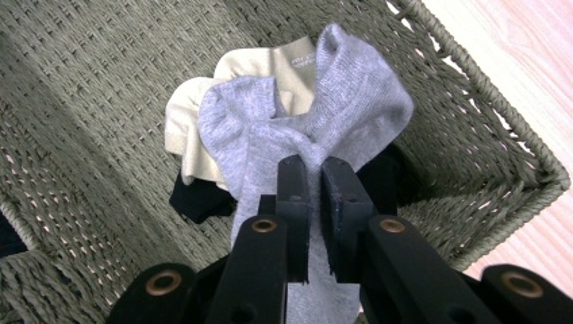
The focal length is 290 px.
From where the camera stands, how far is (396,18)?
0.501ft

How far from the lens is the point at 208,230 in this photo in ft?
0.834

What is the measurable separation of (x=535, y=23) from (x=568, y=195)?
15.2cm

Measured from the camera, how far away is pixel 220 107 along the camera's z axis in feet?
0.680

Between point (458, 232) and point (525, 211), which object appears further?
point (458, 232)

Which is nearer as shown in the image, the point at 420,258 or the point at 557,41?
the point at 420,258

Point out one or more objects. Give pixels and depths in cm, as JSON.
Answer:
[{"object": "basket", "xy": [87, 101], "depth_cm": 25.8}, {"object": "cream sock", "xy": [189, 128], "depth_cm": 22.1}, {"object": "black sock", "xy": [197, 199], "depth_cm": 22.2}, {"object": "grey sock", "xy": [352, 101], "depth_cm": 11.7}]

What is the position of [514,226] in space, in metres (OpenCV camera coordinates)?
(0.105, 0.030, 0.134)

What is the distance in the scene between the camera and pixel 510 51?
0.836 ft

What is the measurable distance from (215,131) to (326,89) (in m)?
0.112

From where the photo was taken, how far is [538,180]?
14.1 cm

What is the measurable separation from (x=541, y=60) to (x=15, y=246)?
431 millimetres

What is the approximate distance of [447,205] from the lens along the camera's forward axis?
7.35 inches

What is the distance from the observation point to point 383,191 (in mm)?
202

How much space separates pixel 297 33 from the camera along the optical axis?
25.5 centimetres

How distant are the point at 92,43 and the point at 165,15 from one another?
0.229ft

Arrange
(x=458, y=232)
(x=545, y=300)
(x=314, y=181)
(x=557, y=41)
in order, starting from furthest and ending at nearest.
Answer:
(x=557, y=41), (x=458, y=232), (x=314, y=181), (x=545, y=300)

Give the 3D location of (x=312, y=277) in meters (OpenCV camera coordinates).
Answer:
(0.011, 0.046, 0.117)
